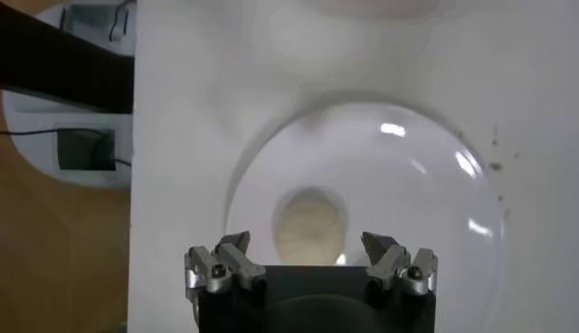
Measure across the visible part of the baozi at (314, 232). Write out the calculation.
True size: about 8.1 cm
Edge pixels: (275, 232), (344, 232)
Size in the image = 344 - 275 = 69 px
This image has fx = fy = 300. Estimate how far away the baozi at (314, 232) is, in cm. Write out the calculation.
Depth = focal length * true size / size in the image = 300 * 8.1 / 69 = 35.2 cm
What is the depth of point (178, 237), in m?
0.352
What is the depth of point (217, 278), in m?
0.140
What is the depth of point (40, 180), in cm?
112.7
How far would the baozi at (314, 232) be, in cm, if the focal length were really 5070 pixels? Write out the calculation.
Depth = focal length * true size / size in the image = 5070 * 8.1 / 69 = 595.2 cm
